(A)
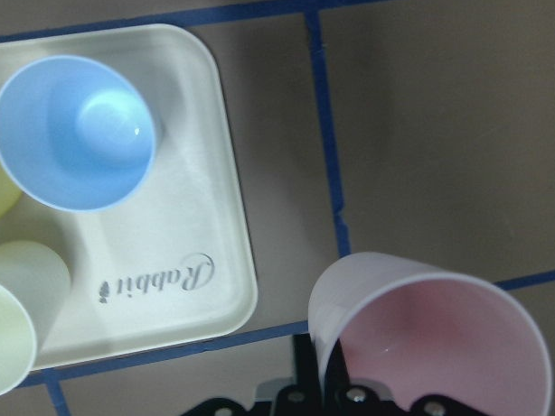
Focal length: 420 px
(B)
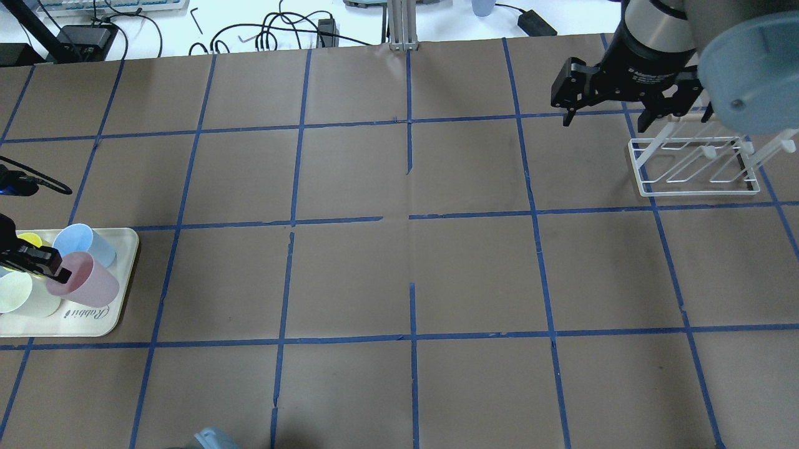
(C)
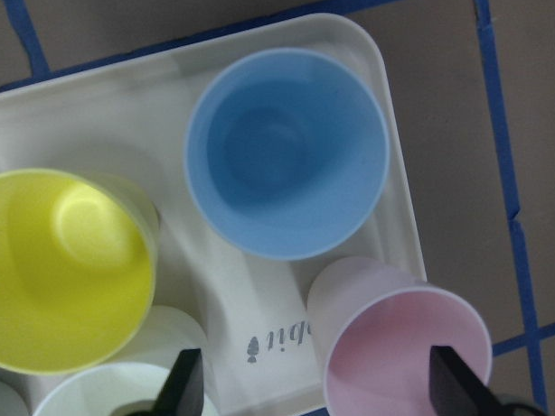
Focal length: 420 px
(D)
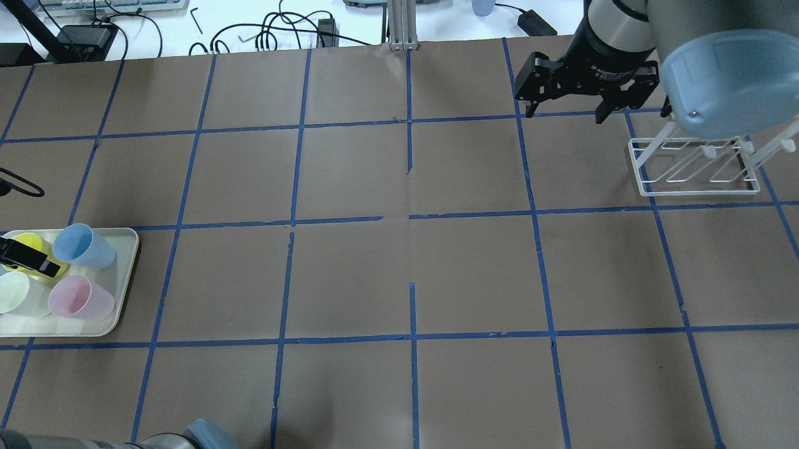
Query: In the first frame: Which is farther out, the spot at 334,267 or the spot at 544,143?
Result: spot at 544,143
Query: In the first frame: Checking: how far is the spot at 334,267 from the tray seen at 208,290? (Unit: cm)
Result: 13.9
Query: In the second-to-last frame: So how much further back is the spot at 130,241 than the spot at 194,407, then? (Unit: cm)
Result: 9.0
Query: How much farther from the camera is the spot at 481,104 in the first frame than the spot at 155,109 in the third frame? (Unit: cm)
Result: 9.1
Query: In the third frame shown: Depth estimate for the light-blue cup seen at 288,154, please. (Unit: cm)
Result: 23.0
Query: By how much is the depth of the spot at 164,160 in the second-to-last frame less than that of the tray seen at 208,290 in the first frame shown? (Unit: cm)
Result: 9.4
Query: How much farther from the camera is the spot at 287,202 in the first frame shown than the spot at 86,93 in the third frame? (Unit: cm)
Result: 9.7
